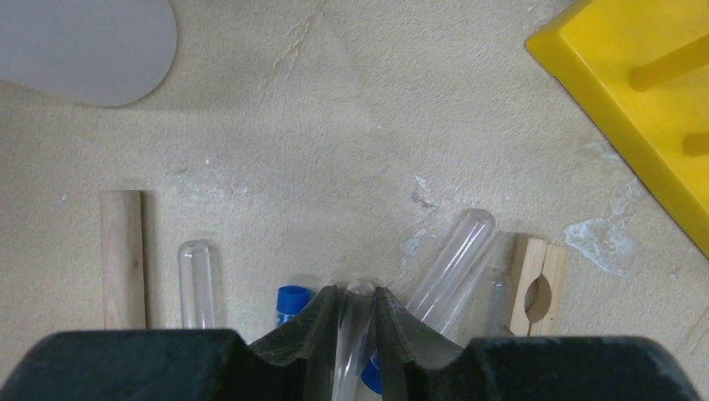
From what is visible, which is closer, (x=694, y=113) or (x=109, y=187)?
(x=694, y=113)

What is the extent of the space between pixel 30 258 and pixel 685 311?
281 mm

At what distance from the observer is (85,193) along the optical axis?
0.515ft

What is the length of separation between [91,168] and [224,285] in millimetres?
76

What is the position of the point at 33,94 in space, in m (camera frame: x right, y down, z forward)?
(-0.138, -0.046, 0.158)

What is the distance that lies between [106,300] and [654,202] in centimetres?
22.6

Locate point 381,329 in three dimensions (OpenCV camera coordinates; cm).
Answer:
(0.9, 4.3, 12.1)

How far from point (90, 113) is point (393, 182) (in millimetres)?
133

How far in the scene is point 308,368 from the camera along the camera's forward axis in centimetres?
7.2

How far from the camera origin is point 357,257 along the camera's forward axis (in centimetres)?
15.3

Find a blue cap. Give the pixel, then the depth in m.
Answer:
[292, 298], 0.145 m

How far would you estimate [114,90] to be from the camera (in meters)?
0.140

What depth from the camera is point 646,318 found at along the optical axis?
0.148 meters

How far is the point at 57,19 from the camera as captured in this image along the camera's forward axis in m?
0.102

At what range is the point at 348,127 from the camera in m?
0.152

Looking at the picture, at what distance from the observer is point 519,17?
0.149 meters

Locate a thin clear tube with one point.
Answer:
(358, 295)
